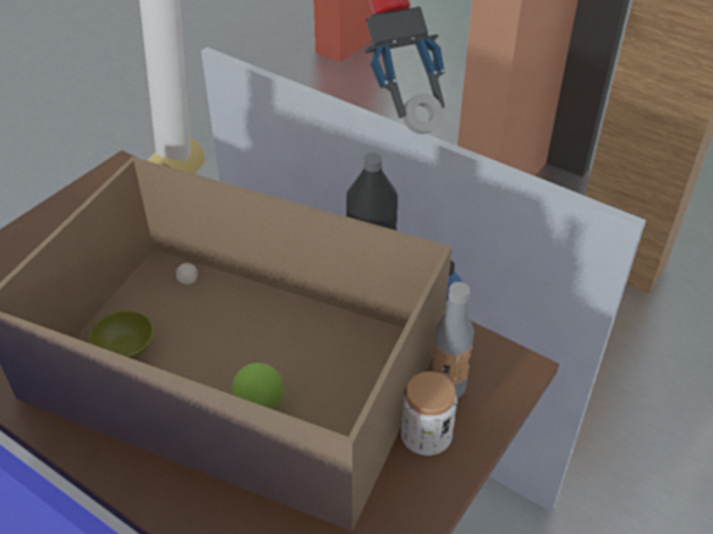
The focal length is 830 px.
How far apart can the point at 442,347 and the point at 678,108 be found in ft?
4.723

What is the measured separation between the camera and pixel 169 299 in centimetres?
153.5

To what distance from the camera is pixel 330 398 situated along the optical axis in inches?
54.14

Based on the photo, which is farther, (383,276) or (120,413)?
(383,276)

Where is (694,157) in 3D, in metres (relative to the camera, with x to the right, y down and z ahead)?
(0.989, -0.322, 2.415)

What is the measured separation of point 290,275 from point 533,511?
1.136 meters

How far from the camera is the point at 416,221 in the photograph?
187.8cm

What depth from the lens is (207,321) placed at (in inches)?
58.92

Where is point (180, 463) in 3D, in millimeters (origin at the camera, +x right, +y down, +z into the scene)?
(-271, 303, 1291)

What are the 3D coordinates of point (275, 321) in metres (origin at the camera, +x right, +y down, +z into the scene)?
(-0.145, 0.099, 1.496)

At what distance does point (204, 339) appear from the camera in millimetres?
1468

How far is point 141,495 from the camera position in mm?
1253

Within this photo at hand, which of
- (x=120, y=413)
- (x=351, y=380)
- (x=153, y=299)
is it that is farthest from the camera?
(x=153, y=299)

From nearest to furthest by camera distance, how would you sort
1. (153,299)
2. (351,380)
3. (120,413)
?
(120,413), (351,380), (153,299)

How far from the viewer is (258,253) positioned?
1.512 m

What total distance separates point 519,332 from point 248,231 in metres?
0.729

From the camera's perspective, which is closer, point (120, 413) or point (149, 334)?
point (120, 413)

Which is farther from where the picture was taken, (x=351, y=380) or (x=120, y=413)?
(x=351, y=380)

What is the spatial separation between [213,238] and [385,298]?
34.3 centimetres

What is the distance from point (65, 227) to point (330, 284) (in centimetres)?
45.5

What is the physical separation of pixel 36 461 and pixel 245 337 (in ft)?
3.946

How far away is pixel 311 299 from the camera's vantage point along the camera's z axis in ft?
5.037

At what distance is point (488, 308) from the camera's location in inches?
75.06
